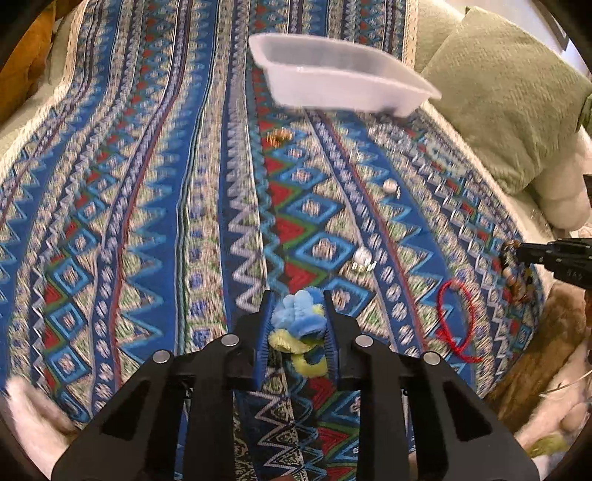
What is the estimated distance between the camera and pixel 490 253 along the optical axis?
0.18m

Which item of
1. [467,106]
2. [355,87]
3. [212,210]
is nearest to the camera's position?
[212,210]

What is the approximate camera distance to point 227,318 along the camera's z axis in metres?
0.13

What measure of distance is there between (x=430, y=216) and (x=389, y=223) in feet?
0.18

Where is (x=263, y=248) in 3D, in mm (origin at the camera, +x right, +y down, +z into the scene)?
(-21, 4, 155)

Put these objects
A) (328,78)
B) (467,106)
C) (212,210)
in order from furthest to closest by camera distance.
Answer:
(467,106), (328,78), (212,210)

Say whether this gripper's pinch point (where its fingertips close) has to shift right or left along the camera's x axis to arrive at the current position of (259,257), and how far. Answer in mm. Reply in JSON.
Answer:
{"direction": "left", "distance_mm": 24}

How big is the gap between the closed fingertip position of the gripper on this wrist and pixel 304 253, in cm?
3.8

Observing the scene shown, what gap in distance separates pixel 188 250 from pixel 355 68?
45.2 cm

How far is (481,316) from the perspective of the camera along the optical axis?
5.56 inches

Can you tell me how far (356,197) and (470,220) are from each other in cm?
14.2

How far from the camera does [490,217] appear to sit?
207mm

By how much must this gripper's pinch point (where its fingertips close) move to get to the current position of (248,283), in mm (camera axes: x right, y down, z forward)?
(-29, -9, 10)

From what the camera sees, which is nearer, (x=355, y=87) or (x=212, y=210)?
(x=212, y=210)

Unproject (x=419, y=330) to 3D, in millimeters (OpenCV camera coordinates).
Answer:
(87, 61, 135)

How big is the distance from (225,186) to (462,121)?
42.7cm

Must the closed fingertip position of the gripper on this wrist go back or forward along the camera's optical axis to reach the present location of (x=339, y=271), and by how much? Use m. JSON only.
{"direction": "forward", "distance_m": 0.021}

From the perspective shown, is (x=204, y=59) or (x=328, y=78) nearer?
(x=328, y=78)

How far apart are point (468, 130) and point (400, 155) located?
0.22m

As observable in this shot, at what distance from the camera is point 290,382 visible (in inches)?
4.40

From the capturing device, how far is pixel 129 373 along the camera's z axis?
0.319ft

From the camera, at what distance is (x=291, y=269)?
0.489 feet

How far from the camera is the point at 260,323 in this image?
0.09m

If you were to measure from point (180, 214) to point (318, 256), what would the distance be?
109 mm

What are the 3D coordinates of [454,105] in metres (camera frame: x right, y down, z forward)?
(0.307, -0.263, 0.299)

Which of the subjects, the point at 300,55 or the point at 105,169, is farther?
the point at 300,55

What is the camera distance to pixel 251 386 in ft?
0.20
